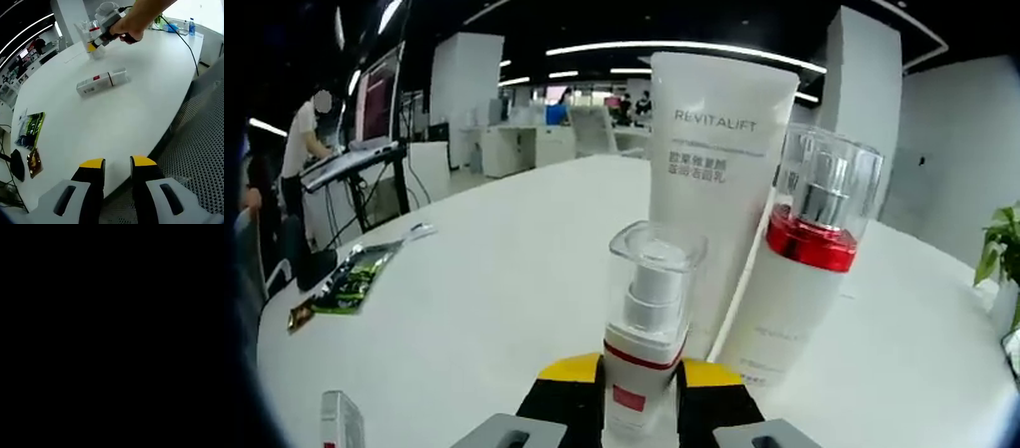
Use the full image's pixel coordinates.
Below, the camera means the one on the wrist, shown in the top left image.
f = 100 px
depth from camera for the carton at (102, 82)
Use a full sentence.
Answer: The estimated depth of the carton at (102, 82) from the camera is 21.0 cm.
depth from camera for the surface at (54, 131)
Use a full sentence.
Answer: The estimated depth of the surface at (54, 131) from the camera is 19.0 cm.
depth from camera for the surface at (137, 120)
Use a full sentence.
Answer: The estimated depth of the surface at (137, 120) from the camera is 15.9 cm.
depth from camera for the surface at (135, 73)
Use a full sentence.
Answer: The estimated depth of the surface at (135, 73) from the camera is 23.6 cm.
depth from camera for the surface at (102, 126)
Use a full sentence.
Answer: The estimated depth of the surface at (102, 126) from the camera is 16.9 cm.
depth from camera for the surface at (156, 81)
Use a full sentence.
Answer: The estimated depth of the surface at (156, 81) from the camera is 20.2 cm.
